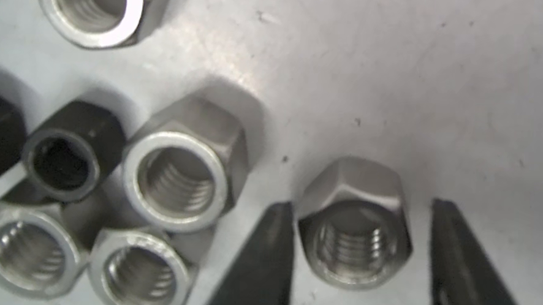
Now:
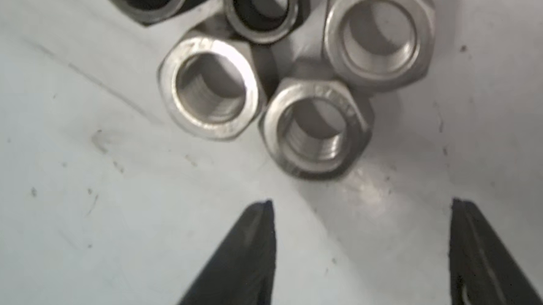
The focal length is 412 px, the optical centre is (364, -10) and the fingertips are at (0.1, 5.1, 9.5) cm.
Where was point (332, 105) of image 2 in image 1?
[150, 250]
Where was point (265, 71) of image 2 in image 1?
[81, 226]
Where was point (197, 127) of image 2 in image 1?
[27, 290]
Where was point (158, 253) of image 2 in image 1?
out of view
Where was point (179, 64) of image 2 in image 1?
out of view
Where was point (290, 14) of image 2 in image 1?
[92, 169]
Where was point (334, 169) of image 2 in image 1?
out of view
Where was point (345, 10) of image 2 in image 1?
[137, 163]
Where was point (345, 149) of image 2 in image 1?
[172, 290]
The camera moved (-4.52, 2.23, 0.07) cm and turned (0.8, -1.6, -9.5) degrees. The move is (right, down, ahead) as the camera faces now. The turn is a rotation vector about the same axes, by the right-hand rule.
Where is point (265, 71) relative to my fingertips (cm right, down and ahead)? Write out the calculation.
Match in image 1: (81, 226)
Lens distortion: small
Without the rotation = (81, 226) rotated by (-0.8, 1.6, 9.5) degrees = (61, 180)
Shift in x = 61 - 265 = -204 px
Pixels from centre = 61 - 364 = -303 px
Depth = (focal length × move right - pixels from centre × move ahead) / shift = (412 × (-4.52) - (-303) × 0.07) / (-204) = (-1862.24 - (-21.21)) / (-204) = -1841.03 / (-204) = 9.0 cm
Right of the camera = (x - centre x) × depth / focal length = (265 - 364) × 9.0 / 412 = -2.2 cm
Down from the camera = (y - centre y) × depth / focal length = (71 - (-10)) × 9.0 / 412 = 1.8 cm
From the fingertips = (right, down, depth) - fingertips = (-2.2, 1.8, 9.0) - (0.1, 5.1, 9.5) = (-2.3, -3.3, -0.5) cm
Would the fingertips close on that exact spot? no
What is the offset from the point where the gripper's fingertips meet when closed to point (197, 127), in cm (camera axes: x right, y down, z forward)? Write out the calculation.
Match in image 1: (27, 290)
Lens distortion: small
Without the rotation = (27, 290) rotated by (-0.8, 1.6, 9.5) degrees = (-1, 233)
Shift in x = -1 - 197 = -198 px
Pixels from centre = -1 - 364 = -365 px
Depth = (focal length × move right - pixels from centre × move ahead) / shift = (412 × (-4.52) - (-365) × 0.07) / (-198) = (-1862.24 - (-25.55)) / (-198) = -1836.69 / (-198) = 9.3 cm
Right of the camera ≈ -3.7 cm
Down from the camera ≈ 2.9 cm
From the fingertips = (right, down, depth) - fingertips = (-3.7, 2.9, 9.3) - (0.1, 5.1, 9.5) = (-3.8, -2.2, -0.2) cm
Would the fingertips close on that exact spot? no
